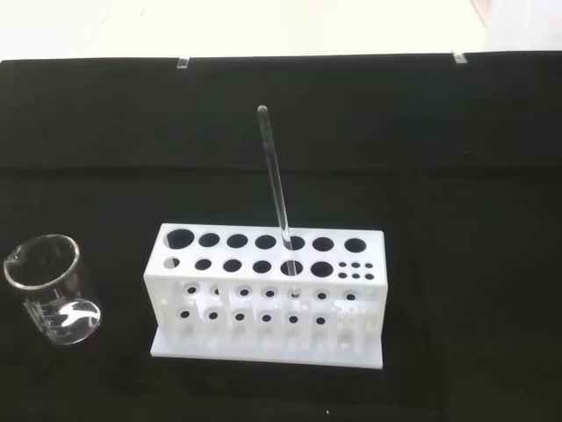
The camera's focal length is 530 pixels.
[request] Guess how far the white test tube rack seen at 268,294 is from the lens. Answer in millimeters. Digits only.
[reply] 537
[request] Work out how far the spot at pixel 232,164 is from the camera's viewpoint. Answer in millimeters. Digits only.
[reply] 765
[request] Which is closer to where the photo was taken from, the spot at pixel 459,296 or the spot at pixel 306,264?
[reply] spot at pixel 306,264
